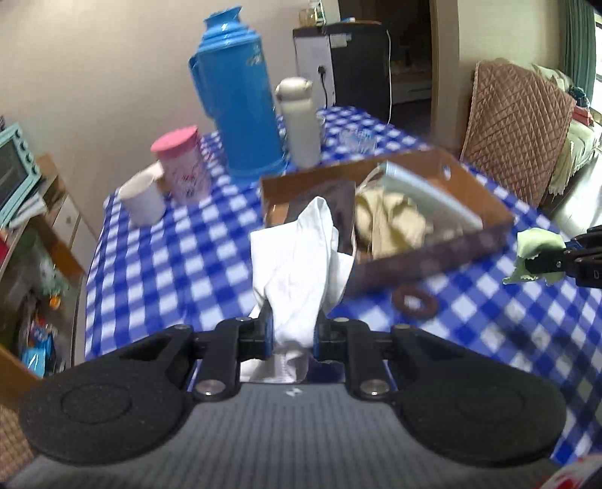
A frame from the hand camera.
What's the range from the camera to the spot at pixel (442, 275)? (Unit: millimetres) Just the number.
336
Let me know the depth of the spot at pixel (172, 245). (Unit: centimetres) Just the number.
45.8
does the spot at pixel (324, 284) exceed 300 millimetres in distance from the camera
No.
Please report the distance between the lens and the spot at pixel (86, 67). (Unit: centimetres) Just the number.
73.9
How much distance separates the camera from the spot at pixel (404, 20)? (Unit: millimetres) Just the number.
2588
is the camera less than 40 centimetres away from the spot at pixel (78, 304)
No.
